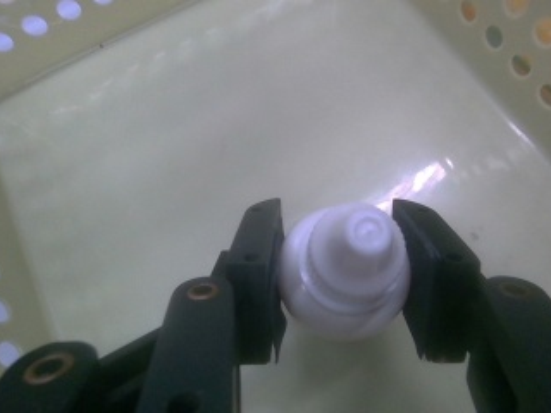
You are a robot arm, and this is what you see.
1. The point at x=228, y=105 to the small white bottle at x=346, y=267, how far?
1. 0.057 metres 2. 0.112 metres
2
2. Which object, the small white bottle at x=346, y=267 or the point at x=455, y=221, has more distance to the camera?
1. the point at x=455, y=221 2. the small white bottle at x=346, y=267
1
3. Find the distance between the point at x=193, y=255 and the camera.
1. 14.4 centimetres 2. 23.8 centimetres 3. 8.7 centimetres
1
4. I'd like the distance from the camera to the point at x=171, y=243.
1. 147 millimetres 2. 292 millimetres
1
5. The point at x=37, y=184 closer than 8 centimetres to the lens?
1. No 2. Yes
1
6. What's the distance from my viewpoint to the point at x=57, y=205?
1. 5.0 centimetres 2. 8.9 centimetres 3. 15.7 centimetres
3
